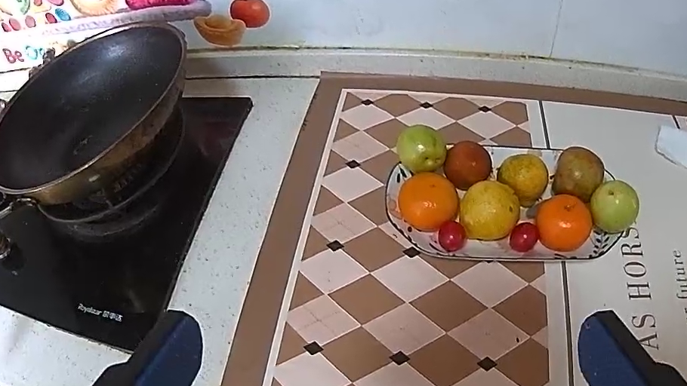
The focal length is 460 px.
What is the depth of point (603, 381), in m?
0.094
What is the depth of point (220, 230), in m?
0.523
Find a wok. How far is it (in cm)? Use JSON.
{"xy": [87, 120], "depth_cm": 56.7}
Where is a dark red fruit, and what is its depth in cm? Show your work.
Pixel: (468, 163)
Endpoints: (445, 174), (488, 152)
Apparent size = √((488 - 445)² + (174 - 152)²) = 48 px
Physical size ≈ 5.4 cm
Depth = focal length × physical size / apparent size = 460 × 5.4 / 48 = 51.8 cm
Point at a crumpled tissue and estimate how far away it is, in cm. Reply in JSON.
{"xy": [683, 146], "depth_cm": 57.1}
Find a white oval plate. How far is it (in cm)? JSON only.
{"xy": [600, 252], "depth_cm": 45.2}
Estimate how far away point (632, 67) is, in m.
0.634
